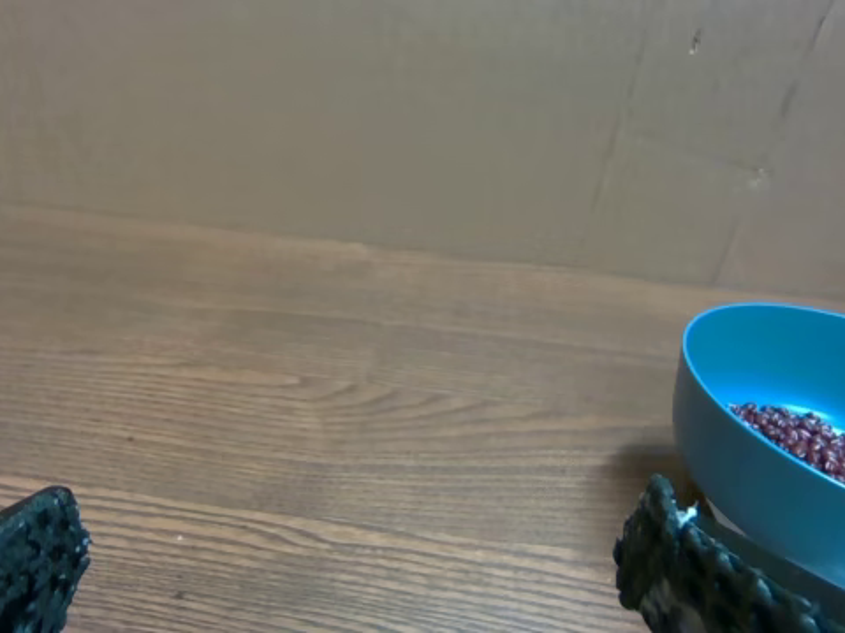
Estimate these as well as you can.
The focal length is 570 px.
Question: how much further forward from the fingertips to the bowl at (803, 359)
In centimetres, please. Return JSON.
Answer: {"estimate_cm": 22.9}

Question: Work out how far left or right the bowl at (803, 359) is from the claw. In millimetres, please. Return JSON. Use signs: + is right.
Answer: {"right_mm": 268}

